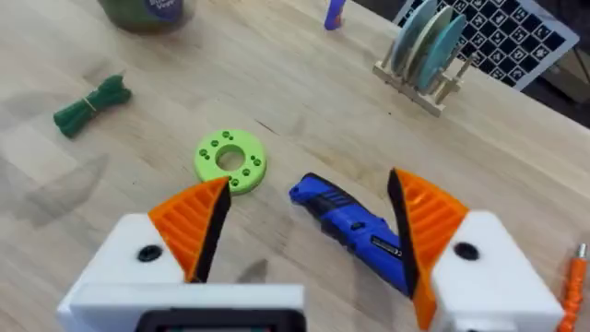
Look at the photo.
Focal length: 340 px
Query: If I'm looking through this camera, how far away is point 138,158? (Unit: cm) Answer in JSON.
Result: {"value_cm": 43.5}
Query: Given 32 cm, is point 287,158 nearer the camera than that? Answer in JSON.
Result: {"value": false}
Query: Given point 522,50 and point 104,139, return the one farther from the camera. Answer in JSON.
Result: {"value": "point 522,50"}
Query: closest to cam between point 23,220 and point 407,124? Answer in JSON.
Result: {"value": "point 23,220"}
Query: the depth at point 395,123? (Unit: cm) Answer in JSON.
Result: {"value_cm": 51.3}
